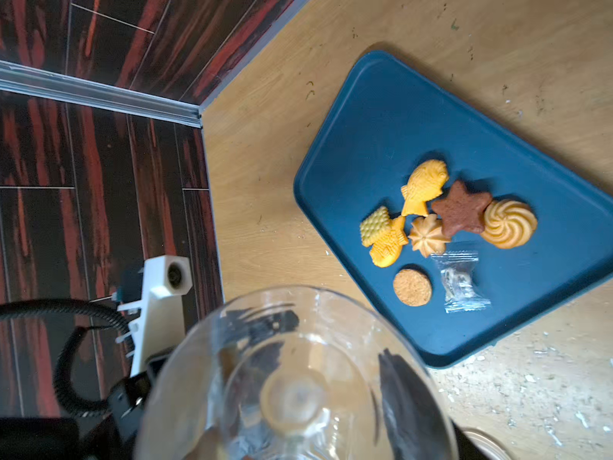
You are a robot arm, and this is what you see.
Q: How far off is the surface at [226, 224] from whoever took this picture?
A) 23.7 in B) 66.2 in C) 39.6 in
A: A)
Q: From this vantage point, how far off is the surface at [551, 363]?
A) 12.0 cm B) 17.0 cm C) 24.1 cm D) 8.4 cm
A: C)
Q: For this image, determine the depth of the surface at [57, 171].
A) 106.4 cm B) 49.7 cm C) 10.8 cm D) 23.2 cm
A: B)
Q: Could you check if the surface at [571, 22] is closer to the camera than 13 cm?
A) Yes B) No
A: B)
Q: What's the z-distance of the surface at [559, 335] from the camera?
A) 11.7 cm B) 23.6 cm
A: B)
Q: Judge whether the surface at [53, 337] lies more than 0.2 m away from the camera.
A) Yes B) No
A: A)
